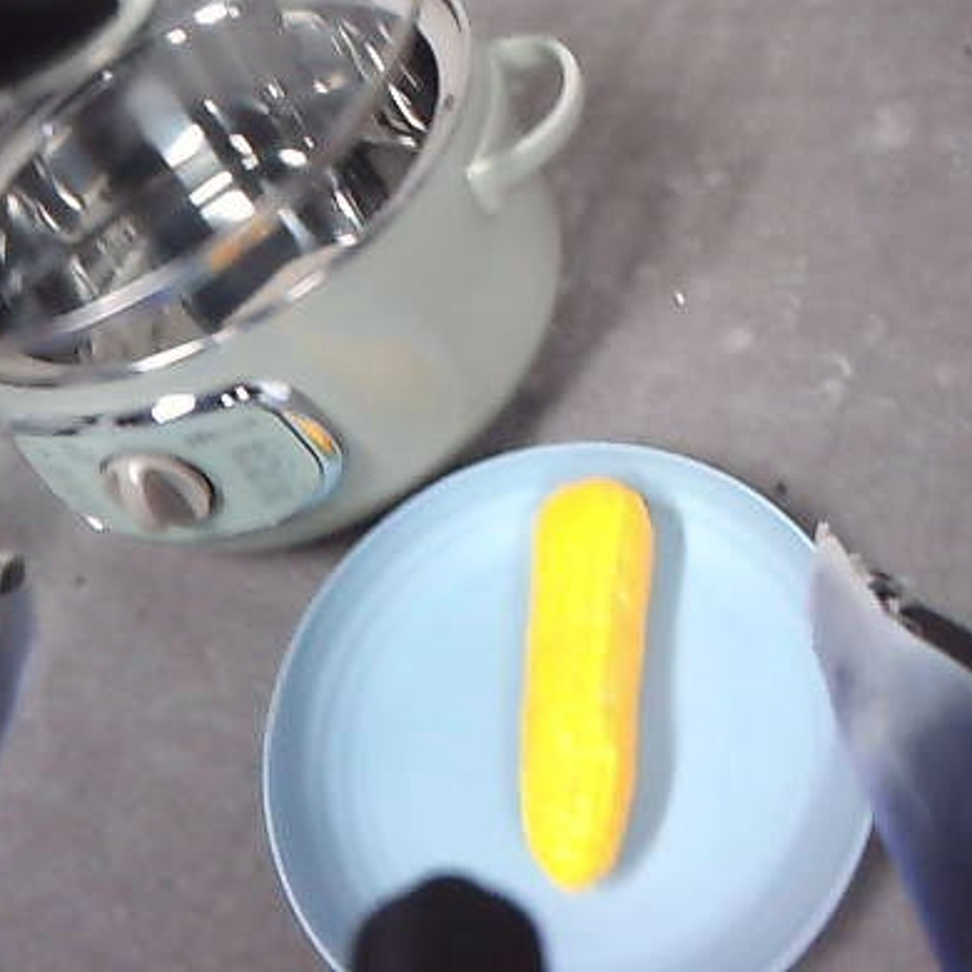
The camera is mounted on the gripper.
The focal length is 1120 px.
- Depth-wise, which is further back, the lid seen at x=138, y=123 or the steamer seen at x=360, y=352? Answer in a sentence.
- Of the lid seen at x=138, y=123 and the steamer seen at x=360, y=352, the more distant from the viewpoint is the lid.
